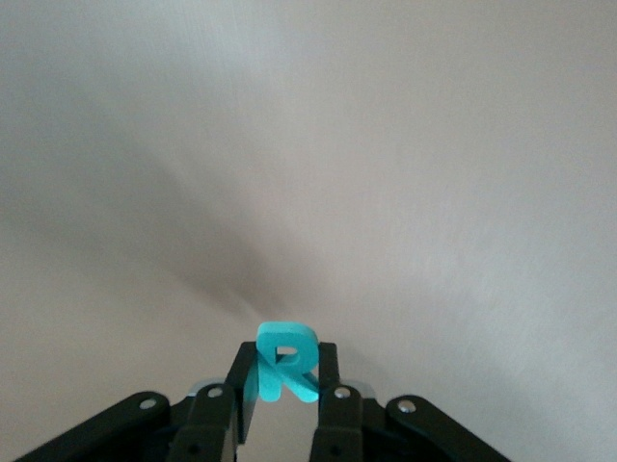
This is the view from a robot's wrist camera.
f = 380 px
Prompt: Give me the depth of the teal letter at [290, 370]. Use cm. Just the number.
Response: 14.6

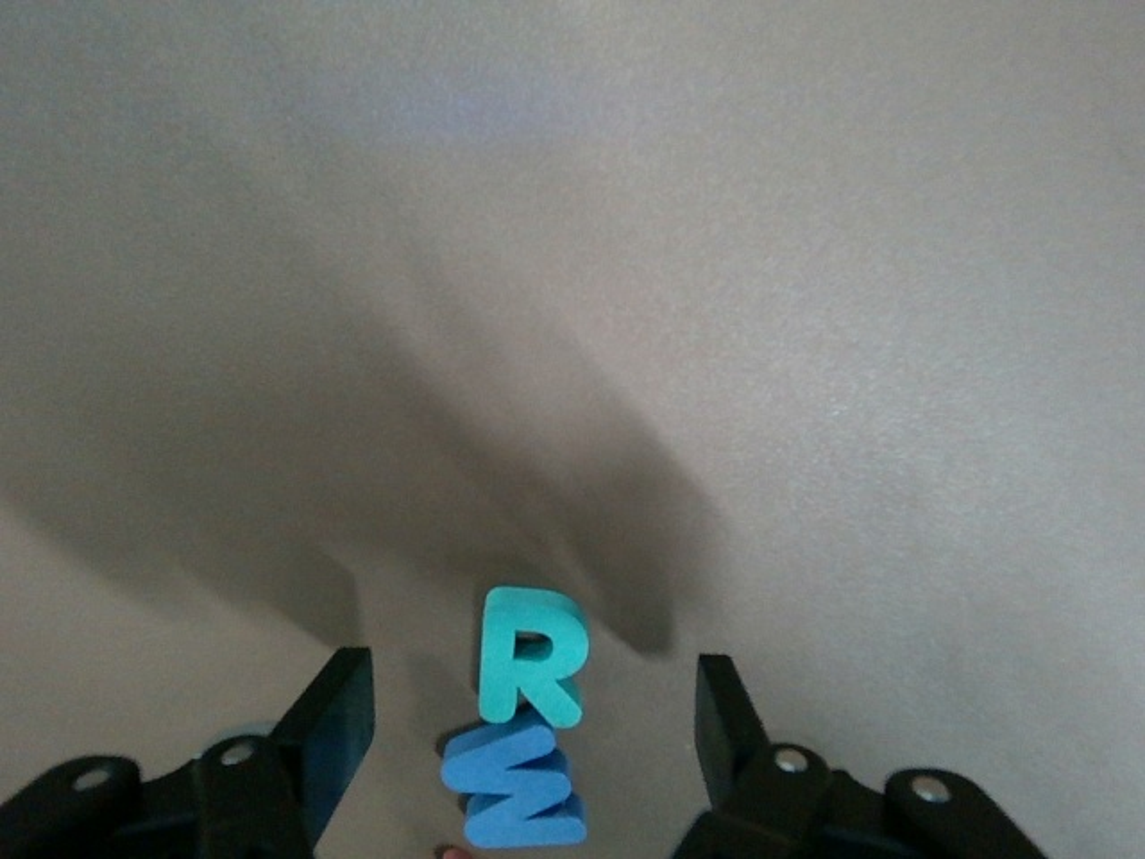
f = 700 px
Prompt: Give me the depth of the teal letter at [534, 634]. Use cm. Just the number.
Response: 16.6

